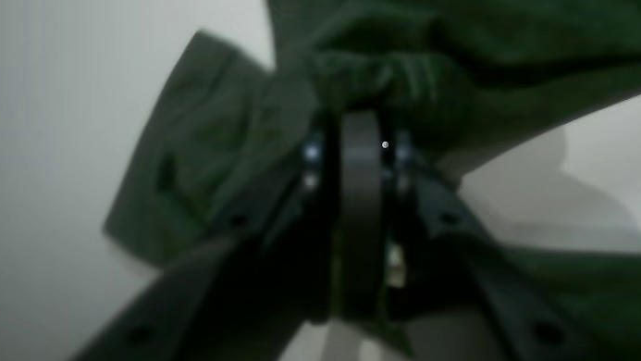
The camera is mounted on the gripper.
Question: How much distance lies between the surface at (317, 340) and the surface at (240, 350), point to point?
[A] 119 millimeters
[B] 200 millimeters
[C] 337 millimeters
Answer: A

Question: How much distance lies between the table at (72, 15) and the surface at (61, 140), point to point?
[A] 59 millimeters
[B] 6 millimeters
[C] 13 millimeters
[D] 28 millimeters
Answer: A

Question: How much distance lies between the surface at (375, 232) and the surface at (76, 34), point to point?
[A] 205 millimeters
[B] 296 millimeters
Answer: A

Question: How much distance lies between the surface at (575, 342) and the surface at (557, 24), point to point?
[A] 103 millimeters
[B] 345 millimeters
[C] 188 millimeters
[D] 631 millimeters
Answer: A

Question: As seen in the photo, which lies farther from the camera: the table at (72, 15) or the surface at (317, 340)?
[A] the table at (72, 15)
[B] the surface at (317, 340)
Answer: A

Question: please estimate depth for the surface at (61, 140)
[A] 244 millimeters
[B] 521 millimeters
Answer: A

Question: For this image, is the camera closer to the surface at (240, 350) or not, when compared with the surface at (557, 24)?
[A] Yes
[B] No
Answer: A

